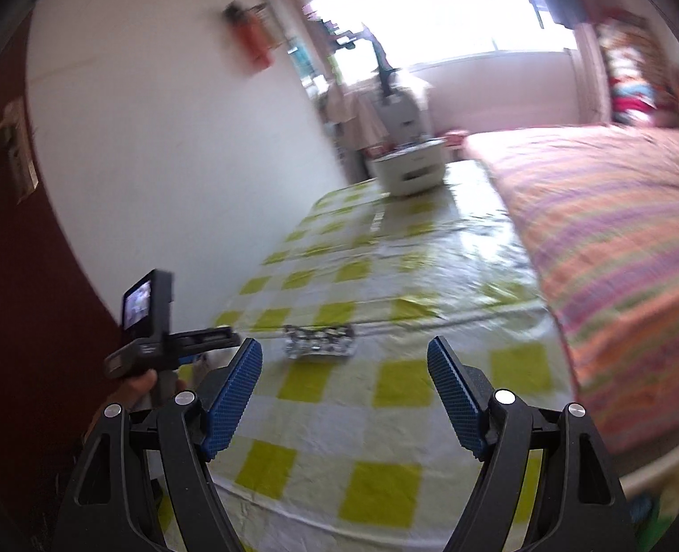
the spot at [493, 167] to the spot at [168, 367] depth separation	19.5 inches
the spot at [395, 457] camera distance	7.1 inches
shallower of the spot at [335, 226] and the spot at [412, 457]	The spot at [412, 457]
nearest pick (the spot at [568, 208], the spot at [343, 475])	The spot at [343, 475]
